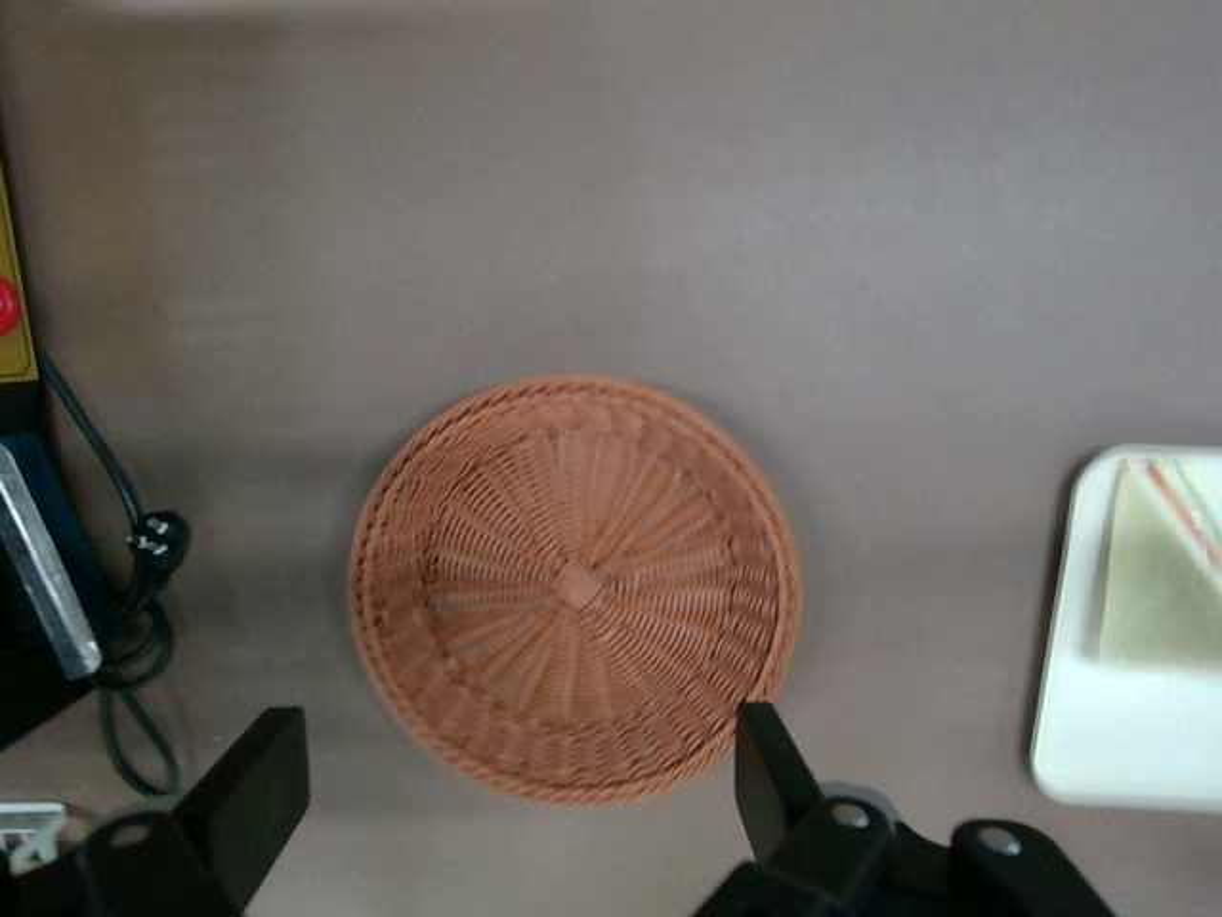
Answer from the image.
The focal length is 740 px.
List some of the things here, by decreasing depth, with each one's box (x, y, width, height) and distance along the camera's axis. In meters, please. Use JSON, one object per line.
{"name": "white plastic tray", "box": [1031, 445, 191, 367], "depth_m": 0.545}
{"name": "round wicker basket", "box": [349, 376, 451, 428], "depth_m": 0.520}
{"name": "yellow emergency stop box", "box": [0, 170, 38, 214], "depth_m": 0.486}

